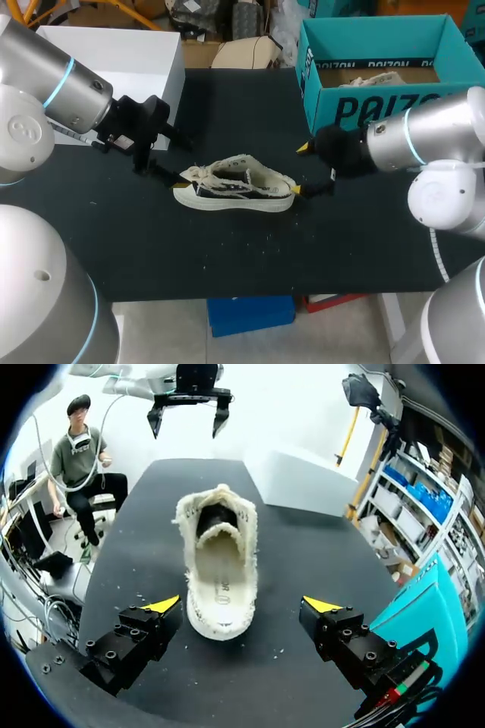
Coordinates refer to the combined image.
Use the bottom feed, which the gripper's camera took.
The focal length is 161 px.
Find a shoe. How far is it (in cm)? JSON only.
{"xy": [220, 564], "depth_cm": 19.3}
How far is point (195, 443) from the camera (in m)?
1.259
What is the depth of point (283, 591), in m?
0.224
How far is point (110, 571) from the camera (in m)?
0.180
